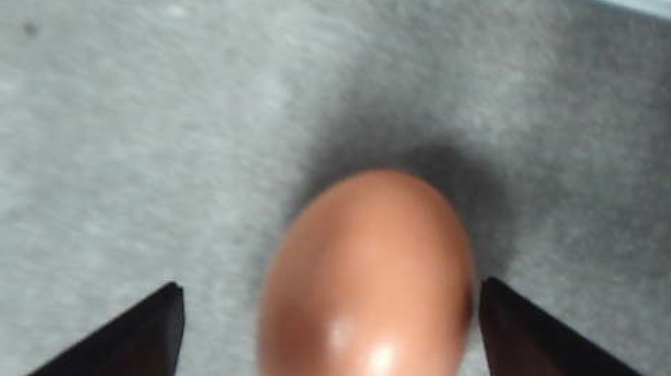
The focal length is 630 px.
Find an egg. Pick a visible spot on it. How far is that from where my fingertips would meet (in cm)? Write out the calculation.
Where the fingertips would meet: at (336, 301), depth ≈ 12.3 cm
Egg: at (368, 290), depth ≈ 11.8 cm
Ahead = object depth - fingertip depth = 11.8 - 12.3 = -0.5 cm
Right of the fingertips ≈ 0.6 cm
Down from the fingertips ≈ -0.3 cm
Straight-line distance = sqrt(ahead^2 + right^2 + down^2) = sqrt((-0.5)^2 + 0.6^2 + (-0.3)^2) = 0.8 cm
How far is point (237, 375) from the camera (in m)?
0.157
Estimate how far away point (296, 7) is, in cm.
16.1
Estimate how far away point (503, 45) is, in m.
0.151
